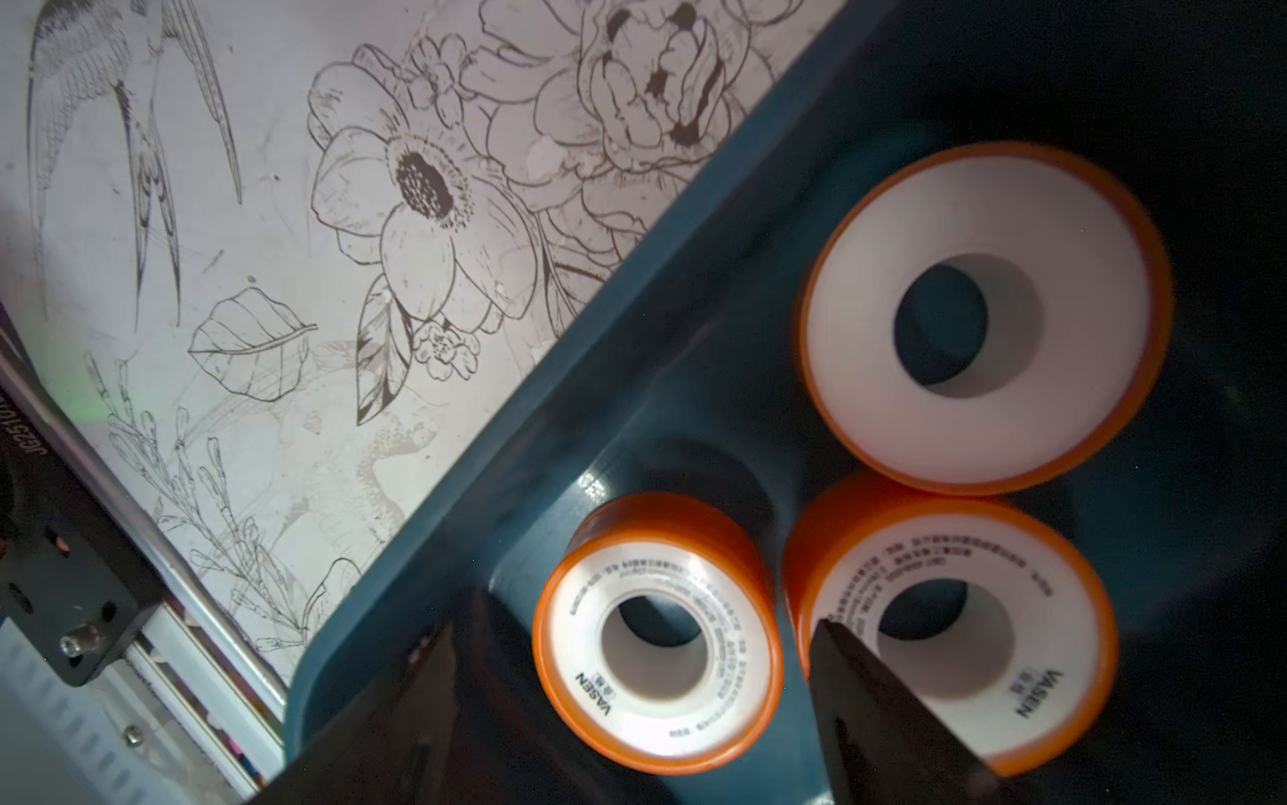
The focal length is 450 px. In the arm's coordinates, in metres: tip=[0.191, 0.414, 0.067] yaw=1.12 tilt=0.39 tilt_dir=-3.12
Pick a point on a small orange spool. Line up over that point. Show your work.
Small orange spool: at (658, 669)
Where the gripper would land: (651, 593)
Gap right in the picture ≈ 0.000 m
Gap up in the picture ≈ -0.030 m
Picture right, in the arm's axes = (cos(yaw), sin(yaw)) = (cos(1.12), sin(1.12)) = (0.436, 0.900)
Picture up, in the arm's axes = (-sin(yaw), cos(yaw)) = (-0.900, 0.436)
Move = gap right * picture right + gap up * picture up = 0.000 * (0.436, 0.900) + (-0.030) * (-0.900, 0.436) = (0.027, -0.013) m
New position = tip + move = (0.191, 0.414) + (0.027, -0.013) = (0.218, 0.401) m
Distance to move = sqrt(0.027^2 + (-0.013)^2) = 0.030 m
Lined up before the move (within 0.02 m)? 0.030 >= 0.02, so no
